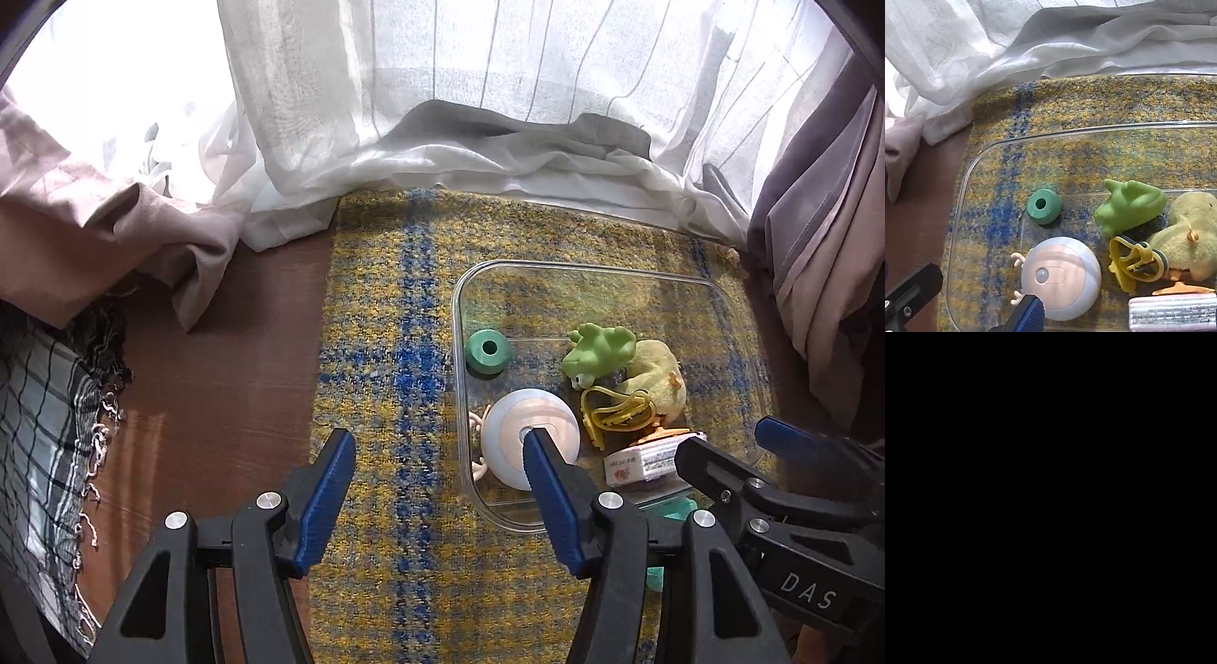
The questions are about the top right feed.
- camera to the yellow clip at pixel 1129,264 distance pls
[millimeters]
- 189 mm.
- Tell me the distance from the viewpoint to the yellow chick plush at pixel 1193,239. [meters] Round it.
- 0.17 m.
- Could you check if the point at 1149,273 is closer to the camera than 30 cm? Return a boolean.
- True
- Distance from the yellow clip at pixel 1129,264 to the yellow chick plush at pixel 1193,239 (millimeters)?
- 50 mm.
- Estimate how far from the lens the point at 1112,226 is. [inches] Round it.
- 8 in.
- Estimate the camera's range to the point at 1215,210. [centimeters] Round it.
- 18 cm.
